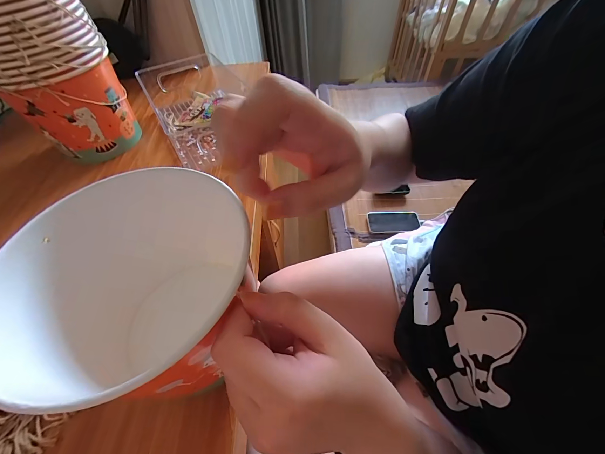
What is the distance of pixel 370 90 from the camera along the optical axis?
1.24 m

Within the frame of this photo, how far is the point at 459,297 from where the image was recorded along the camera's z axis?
1.008 ft

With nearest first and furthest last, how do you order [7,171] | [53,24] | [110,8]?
1. [53,24]
2. [7,171]
3. [110,8]

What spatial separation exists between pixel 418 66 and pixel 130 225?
1.90 meters

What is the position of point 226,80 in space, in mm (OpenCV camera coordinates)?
(-175, -338, 613)

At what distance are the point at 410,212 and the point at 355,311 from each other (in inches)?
17.56

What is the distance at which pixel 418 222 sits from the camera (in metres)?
0.75

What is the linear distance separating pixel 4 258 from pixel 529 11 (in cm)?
181.1

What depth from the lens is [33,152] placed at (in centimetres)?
47.6

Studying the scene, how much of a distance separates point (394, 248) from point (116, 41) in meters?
0.76

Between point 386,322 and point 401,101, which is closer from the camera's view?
point 386,322

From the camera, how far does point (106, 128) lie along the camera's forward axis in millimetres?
425

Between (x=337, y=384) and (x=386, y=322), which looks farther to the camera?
(x=386, y=322)

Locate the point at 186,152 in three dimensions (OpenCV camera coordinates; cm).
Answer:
(-19.5, -12.6, 44.6)

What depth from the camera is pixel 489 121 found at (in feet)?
1.09

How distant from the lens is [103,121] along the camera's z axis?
0.42 m

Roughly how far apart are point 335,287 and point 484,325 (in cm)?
24.3

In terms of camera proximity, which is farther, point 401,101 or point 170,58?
point 401,101

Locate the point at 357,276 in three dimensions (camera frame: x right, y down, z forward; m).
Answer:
(0.102, 0.091, 0.491)

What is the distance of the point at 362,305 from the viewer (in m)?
0.47

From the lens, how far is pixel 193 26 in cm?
61.2

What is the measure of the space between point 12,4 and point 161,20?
1.227 ft

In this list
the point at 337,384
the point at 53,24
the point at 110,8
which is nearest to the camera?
the point at 337,384
